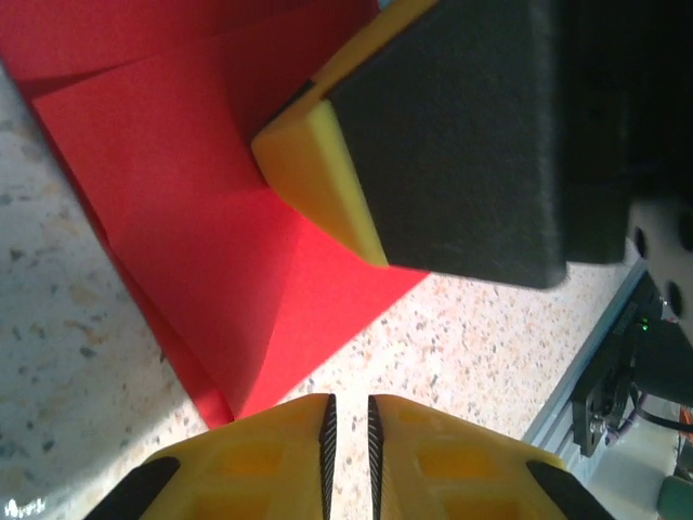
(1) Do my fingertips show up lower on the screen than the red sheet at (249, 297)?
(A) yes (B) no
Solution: A
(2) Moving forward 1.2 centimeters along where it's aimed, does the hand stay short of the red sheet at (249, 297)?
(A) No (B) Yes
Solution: B
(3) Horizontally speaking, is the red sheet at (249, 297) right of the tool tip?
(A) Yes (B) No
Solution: B
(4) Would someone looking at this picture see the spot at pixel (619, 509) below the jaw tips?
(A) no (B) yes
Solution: B
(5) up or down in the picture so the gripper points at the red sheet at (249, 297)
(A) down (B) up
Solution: B
